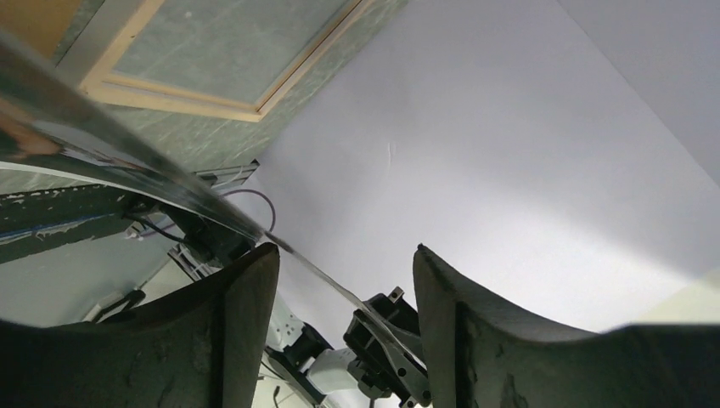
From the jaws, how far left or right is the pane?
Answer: 144mm to the left.
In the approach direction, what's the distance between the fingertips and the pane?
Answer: Close to 281mm.
